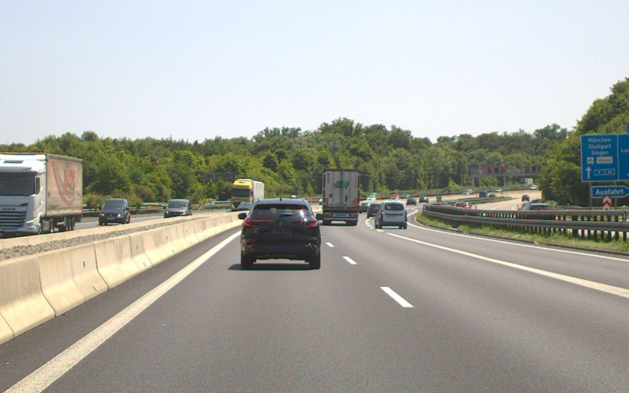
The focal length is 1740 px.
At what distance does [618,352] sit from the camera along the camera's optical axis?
707 inches

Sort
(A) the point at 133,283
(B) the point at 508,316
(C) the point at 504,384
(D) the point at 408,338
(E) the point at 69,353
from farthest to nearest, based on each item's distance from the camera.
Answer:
1. (A) the point at 133,283
2. (B) the point at 508,316
3. (D) the point at 408,338
4. (E) the point at 69,353
5. (C) the point at 504,384

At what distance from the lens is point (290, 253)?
37.5m

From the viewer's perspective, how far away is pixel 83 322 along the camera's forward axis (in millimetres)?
21833

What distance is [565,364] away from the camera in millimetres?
16776

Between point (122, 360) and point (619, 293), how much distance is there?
14770mm

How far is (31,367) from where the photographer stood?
1607cm

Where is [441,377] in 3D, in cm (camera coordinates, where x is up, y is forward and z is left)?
(-159, 1538, -113)

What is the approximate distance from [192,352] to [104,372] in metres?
2.18

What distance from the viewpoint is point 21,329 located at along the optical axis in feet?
61.7

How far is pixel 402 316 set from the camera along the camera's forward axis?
23.5 meters

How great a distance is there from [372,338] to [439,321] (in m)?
3.15

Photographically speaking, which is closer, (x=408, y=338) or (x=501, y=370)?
(x=501, y=370)

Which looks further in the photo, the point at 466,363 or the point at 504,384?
the point at 466,363

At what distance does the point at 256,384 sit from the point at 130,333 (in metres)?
5.63

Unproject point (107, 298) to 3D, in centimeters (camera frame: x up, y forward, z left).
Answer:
(-157, 2690, 321)

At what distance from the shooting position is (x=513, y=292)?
1161 inches

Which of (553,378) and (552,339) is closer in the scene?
(553,378)

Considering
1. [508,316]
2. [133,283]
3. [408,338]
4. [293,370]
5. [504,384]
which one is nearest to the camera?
[504,384]

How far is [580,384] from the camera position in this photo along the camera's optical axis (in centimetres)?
1489

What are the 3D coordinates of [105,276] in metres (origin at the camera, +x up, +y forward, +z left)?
(-1.29, 28.28, 3.40)

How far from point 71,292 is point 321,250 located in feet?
47.3

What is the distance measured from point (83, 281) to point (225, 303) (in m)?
2.12
